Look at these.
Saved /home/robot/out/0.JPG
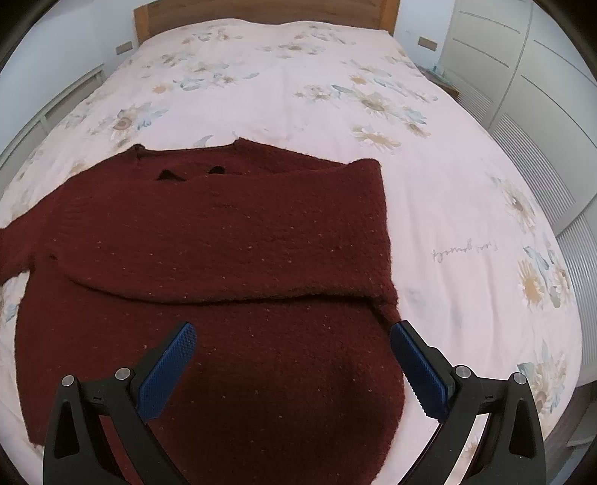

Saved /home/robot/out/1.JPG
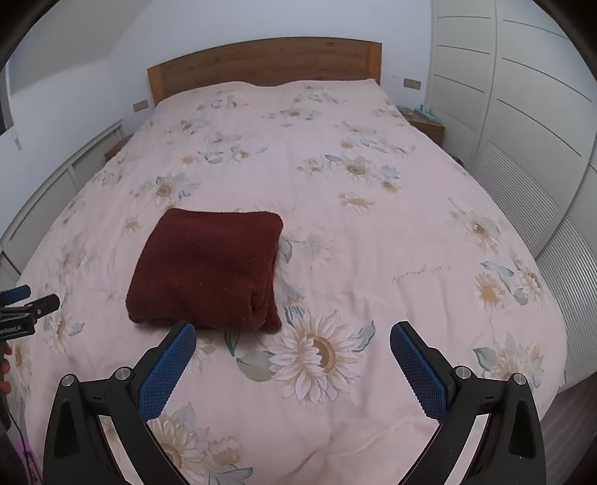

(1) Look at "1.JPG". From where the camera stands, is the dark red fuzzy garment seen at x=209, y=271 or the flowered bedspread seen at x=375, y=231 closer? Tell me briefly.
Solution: Looks like the dark red fuzzy garment.
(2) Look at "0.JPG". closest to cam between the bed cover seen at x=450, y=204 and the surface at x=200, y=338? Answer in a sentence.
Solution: The surface at x=200, y=338 is closest.
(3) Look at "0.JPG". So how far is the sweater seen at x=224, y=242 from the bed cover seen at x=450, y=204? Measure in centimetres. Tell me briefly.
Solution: Roughly 29.7 cm.
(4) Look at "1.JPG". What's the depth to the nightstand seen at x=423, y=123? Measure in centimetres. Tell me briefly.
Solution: Looks like 140.9 cm.
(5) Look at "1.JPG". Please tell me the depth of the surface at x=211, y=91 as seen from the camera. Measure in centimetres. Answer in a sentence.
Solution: It's roughly 122.8 cm from the lens.
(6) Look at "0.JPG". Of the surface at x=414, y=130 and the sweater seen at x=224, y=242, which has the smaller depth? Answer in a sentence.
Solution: I'd say the sweater seen at x=224, y=242.
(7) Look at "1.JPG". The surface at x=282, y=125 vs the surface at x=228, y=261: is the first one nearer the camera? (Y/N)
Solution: N
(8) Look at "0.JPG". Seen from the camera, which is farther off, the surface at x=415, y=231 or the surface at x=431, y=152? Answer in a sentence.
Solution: The surface at x=431, y=152 sits farther back.
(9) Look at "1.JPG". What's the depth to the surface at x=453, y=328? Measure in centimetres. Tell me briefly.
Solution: Roughly 30.1 cm.
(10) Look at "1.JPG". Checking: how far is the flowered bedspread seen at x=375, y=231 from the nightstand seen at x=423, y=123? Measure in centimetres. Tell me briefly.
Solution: Approximately 152.0 cm.
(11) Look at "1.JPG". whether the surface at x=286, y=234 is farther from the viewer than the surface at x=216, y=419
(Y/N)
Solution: Y
